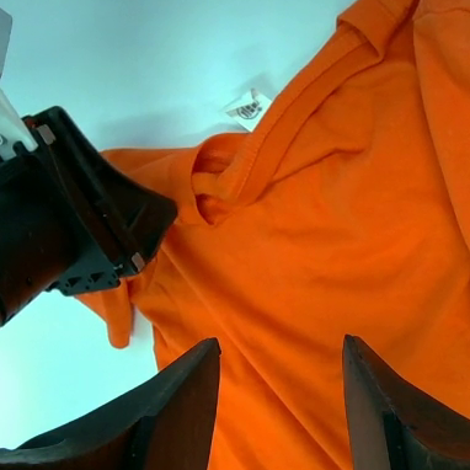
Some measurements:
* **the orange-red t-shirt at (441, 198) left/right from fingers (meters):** 0.094 to the right
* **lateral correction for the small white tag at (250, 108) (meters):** 0.026 to the left
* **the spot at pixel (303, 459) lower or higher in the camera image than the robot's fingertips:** lower
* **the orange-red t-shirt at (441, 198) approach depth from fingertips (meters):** 0.150
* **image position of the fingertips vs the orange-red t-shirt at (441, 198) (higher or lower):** lower
